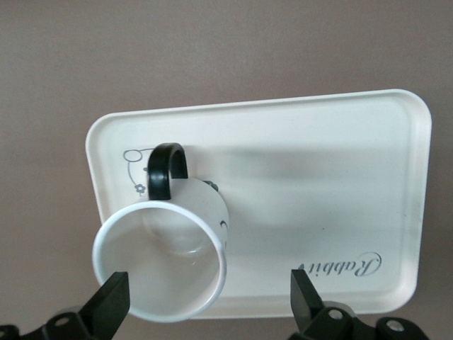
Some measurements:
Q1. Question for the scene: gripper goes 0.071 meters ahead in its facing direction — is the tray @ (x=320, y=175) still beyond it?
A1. yes

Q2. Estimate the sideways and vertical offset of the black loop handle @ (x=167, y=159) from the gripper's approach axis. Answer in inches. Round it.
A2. left by 1 inch and up by 3 inches

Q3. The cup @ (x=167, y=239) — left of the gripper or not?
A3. yes

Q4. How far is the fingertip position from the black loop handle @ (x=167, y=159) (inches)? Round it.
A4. 3 inches

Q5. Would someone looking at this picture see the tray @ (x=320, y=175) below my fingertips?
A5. no

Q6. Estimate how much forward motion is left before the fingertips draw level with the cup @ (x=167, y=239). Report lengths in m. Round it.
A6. 0.11 meters

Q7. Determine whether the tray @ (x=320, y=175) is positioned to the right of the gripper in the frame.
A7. yes

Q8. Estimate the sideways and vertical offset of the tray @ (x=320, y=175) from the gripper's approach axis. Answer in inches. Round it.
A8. right by 4 inches, then up by 2 inches

